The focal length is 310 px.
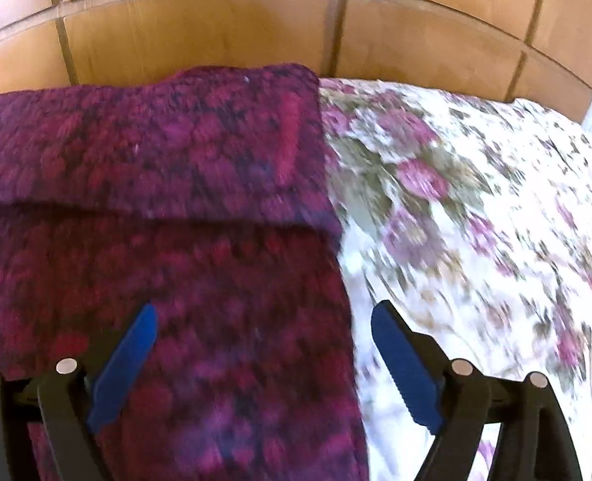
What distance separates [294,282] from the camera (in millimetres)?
165

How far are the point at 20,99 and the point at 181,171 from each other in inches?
8.74

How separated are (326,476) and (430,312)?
0.400ft

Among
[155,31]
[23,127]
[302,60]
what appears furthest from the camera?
[302,60]

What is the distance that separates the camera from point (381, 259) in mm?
207

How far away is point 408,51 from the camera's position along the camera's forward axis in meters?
0.390

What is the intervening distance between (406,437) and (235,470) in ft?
0.289

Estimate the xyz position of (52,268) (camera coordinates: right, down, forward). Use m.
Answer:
(-0.150, 0.020, 0.144)

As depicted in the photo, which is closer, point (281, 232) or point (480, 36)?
point (281, 232)

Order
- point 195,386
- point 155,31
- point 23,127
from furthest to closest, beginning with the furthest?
point 155,31 → point 23,127 → point 195,386

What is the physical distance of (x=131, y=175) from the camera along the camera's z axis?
16.8 cm

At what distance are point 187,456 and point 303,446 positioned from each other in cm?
5.1

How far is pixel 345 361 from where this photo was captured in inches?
5.35

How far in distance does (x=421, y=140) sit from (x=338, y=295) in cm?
23.2

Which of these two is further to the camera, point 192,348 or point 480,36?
point 480,36

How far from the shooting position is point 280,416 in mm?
118

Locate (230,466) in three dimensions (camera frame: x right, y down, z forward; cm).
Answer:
(-2.5, 9.9, 10.3)

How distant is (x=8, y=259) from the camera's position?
0.139 meters

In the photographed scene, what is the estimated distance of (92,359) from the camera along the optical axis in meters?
0.066

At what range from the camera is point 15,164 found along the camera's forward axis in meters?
0.149

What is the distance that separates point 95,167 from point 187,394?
15.1 centimetres

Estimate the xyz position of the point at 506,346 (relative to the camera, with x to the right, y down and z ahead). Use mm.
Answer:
(151, 76, 168)

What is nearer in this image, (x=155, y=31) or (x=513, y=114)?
(x=155, y=31)
